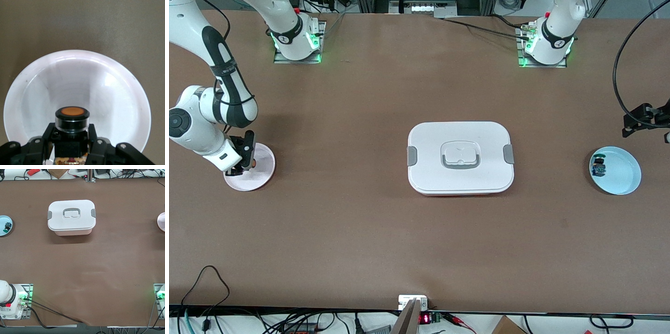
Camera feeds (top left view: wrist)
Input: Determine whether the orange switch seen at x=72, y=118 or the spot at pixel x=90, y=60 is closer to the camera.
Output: The orange switch seen at x=72, y=118 sits closer.
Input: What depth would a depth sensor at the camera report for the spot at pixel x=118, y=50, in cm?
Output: 16.5 cm.
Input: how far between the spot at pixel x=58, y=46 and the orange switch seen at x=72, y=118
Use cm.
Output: 9.1 cm
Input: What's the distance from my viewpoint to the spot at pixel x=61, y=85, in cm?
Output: The depth is 17.2 cm.
